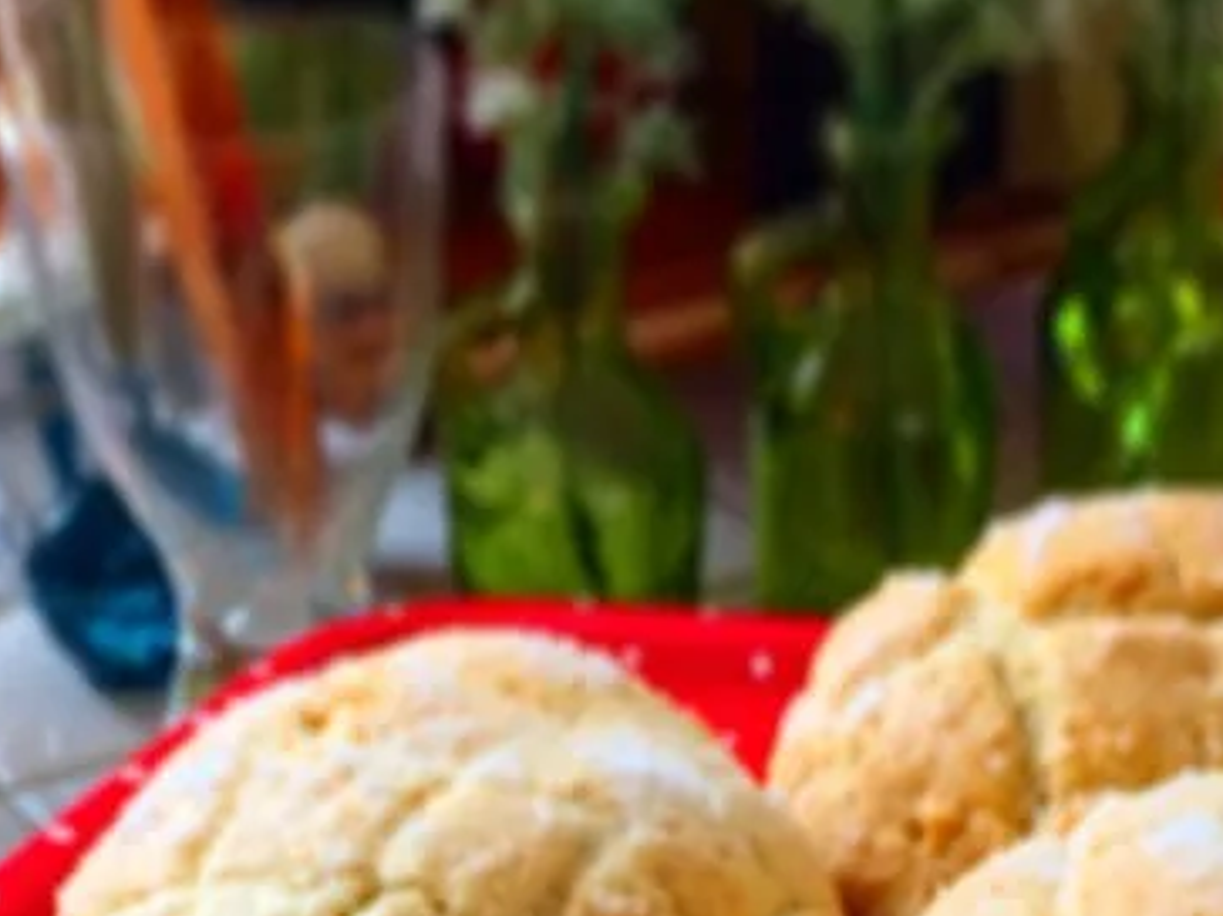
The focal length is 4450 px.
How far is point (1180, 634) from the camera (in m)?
0.700
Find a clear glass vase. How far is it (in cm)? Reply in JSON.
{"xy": [237, 294], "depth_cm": 80.6}
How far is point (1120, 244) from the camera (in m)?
0.880
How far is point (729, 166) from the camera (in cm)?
93.3
